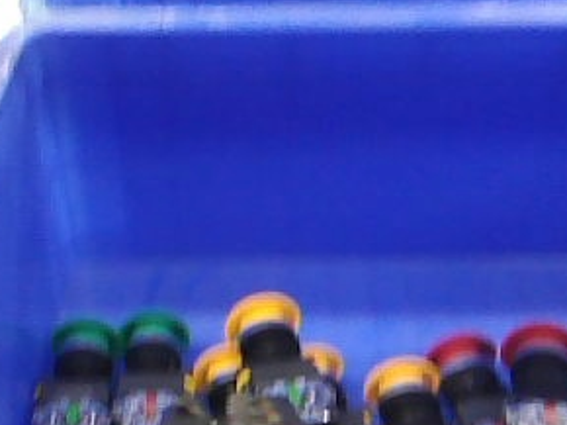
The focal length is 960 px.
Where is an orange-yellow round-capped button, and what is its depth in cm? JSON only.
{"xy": [262, 308], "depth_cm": 46.7}
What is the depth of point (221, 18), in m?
0.487
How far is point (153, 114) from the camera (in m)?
0.513
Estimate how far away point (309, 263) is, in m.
0.576
